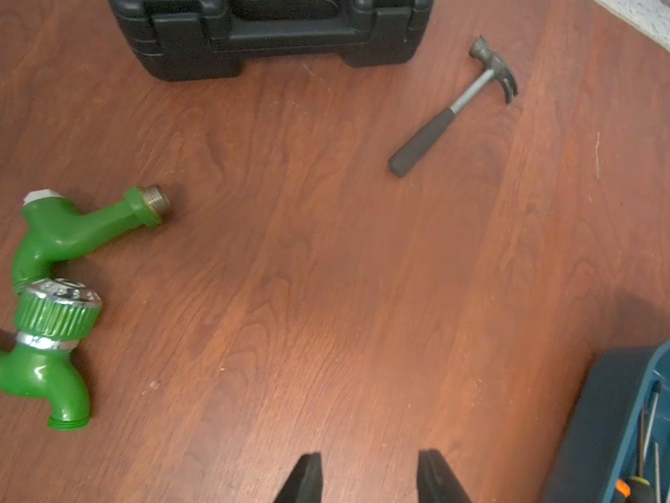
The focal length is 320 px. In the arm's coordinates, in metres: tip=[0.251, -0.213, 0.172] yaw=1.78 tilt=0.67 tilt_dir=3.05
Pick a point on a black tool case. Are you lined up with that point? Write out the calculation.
Black tool case: at (192, 32)
Spot straight below the gripper: (327, 378)
Gap right in the image ~ -0.104 m
Gap up in the image ~ 0.229 m
Image right, in the arm's axes = (cos(yaw), sin(yaw)) = (cos(1.78), sin(1.78)) = (-0.208, 0.978)
Image up, in the arm's axes = (-sin(yaw), cos(yaw)) = (-0.978, -0.208)
Move = gap right * image right + gap up * image up = -0.104 * (-0.208, 0.978) + 0.229 * (-0.978, -0.208) = (-0.202, -0.149) m
New position = tip + move = (0.251, -0.213) + (-0.202, -0.149) = (0.049, -0.362) m
Length of the move = sqrt((-0.202)**2 + (-0.149)**2) = 0.251 m
Lined up (within 0.02 m)? 0.251 >= 0.02, so no
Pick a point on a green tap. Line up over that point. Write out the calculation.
Green tap: at (66, 234)
Spot straight below the gripper: (327, 378)
Gap right in the image ~ -0.177 m
Gap up in the image ~ 0.095 m
Image right, in the arm's axes = (cos(yaw), sin(yaw)) = (cos(1.78), sin(1.78)) = (-0.208, 0.978)
Image up, in the arm's axes = (-sin(yaw), cos(yaw)) = (-0.978, -0.208)
Move = gap right * image right + gap up * image up = -0.177 * (-0.208, 0.978) + 0.095 * (-0.978, -0.208) = (-0.056, -0.193) m
New position = tip + move = (0.251, -0.213) + (-0.056, -0.193) = (0.195, -0.406) m
Length of the move = sqrt((-0.056)**2 + (-0.193)**2) = 0.201 m
Lined up before the move (within 0.02 m)? 0.201 >= 0.02, so no
